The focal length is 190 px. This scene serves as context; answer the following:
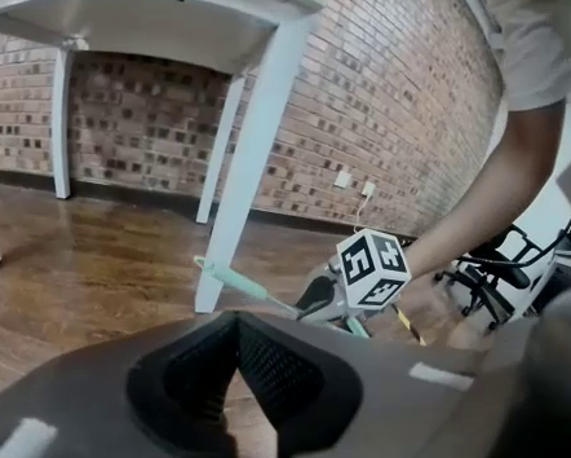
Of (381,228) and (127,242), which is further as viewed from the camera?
(381,228)

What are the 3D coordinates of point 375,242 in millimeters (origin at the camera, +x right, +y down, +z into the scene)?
(112, 17, 244)

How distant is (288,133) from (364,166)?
1.900 feet

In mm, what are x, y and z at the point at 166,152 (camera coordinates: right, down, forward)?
(-521, -348, 720)

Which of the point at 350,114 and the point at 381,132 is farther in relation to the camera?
the point at 381,132

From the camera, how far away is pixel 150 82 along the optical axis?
1.759ft

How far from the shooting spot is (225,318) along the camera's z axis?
95 mm

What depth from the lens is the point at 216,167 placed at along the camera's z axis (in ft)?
2.53

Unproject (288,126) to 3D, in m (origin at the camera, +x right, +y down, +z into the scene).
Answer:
(0.033, -0.496, 0.890)

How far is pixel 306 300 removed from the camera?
0.34 meters

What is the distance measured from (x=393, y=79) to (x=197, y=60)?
1.11 m

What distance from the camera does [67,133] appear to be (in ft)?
1.50

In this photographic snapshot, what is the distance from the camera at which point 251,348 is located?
0.304 ft

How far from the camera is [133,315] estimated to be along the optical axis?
1.302 ft

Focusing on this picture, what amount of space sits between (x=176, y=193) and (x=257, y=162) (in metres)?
0.70

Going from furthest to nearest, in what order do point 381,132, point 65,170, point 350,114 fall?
point 381,132 > point 350,114 > point 65,170

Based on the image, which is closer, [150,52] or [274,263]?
[150,52]

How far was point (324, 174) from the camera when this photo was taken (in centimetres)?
112.7

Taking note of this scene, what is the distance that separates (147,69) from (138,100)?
0.14 metres

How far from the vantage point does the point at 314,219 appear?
1.28 metres

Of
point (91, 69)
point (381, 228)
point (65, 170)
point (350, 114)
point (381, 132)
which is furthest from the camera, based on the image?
point (381, 228)

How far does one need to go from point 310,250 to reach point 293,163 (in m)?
0.48

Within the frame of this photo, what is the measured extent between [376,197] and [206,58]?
4.426 feet
